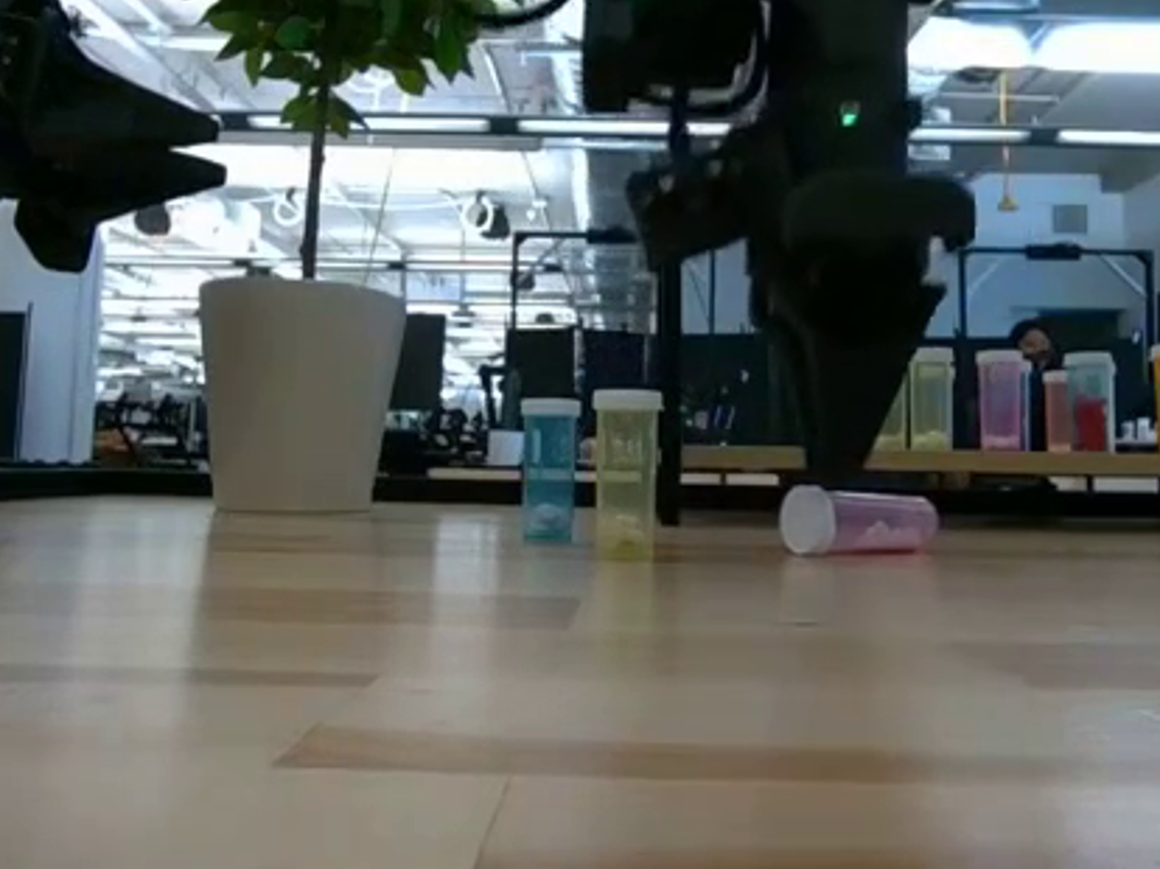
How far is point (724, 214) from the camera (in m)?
0.35
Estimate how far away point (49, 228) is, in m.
0.49
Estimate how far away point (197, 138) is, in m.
0.42
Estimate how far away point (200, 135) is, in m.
0.42
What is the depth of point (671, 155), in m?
0.34
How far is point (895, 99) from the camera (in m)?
0.35
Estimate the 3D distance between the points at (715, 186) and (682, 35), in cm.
6.5
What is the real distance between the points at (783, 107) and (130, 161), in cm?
32.0
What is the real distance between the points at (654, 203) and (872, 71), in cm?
9.9
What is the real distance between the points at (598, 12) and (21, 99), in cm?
23.9
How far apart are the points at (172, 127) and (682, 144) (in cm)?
24.3
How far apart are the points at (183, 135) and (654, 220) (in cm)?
22.8
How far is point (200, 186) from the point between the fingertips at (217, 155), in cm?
2.0
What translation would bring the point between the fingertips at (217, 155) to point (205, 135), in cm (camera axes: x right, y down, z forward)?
0.3, -0.5, -1.9
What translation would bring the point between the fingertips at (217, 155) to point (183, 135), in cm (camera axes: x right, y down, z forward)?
-0.4, -0.3, -2.5
